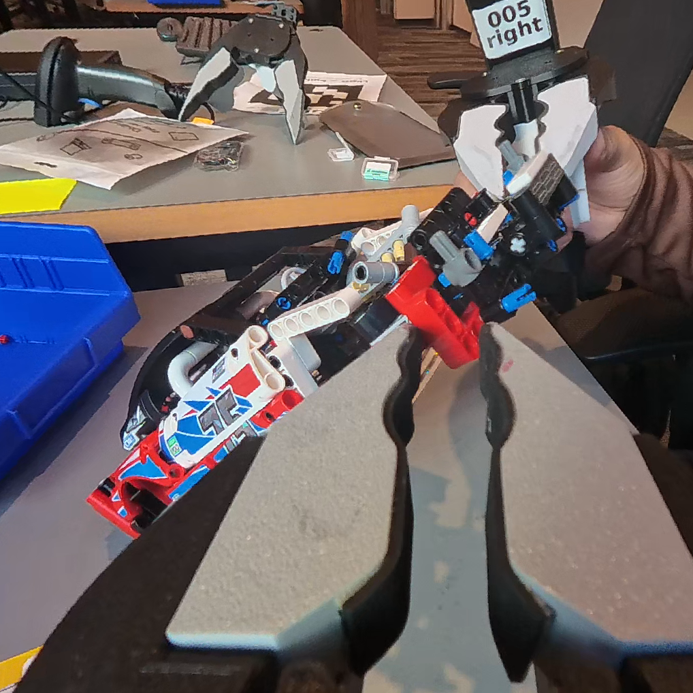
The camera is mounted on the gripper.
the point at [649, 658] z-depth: 2.1in
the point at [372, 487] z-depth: 3.3in
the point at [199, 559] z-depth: 3.0in
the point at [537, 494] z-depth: 3.0in
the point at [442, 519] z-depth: 12.7in
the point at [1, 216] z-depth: 21.5in
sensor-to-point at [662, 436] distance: 29.8in
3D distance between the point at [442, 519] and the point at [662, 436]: 24.2in
